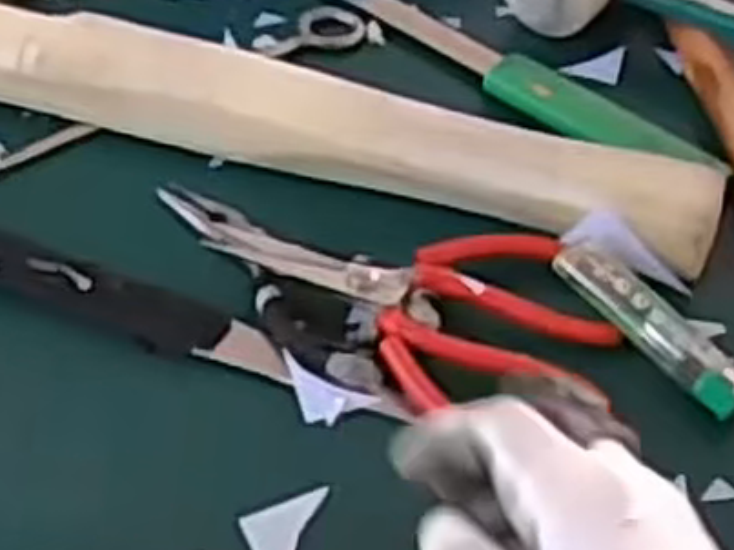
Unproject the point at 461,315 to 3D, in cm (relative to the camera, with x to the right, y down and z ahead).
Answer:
(3.6, 1.5, 50.5)

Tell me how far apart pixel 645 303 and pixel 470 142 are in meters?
0.10

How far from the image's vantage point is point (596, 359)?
0.49m

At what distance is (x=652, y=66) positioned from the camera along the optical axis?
24.43 inches

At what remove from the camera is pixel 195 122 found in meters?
0.54

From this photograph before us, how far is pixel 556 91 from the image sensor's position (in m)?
0.58

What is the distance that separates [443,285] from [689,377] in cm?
9.5

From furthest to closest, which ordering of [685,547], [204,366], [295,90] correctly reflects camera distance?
[295,90]
[204,366]
[685,547]

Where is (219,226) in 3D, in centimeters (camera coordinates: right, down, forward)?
(-5.7, -1.9, 52.5)

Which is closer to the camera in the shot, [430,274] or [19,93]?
[430,274]

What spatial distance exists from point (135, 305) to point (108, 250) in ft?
0.09

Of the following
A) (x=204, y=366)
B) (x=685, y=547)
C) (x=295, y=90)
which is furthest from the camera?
(x=295, y=90)

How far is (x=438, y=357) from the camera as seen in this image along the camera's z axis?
48.2 centimetres

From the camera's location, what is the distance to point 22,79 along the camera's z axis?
1.824 ft

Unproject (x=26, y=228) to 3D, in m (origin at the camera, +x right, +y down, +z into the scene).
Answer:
(-0.128, -0.018, 0.518)

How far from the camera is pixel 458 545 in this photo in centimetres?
36.8

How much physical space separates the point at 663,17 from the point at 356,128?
183 mm

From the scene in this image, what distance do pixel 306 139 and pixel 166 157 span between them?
0.06 m

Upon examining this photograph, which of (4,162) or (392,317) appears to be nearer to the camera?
(392,317)

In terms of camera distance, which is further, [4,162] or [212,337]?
[4,162]

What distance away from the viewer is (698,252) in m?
0.51

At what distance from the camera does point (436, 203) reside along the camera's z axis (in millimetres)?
533

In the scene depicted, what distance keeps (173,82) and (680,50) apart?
230 millimetres
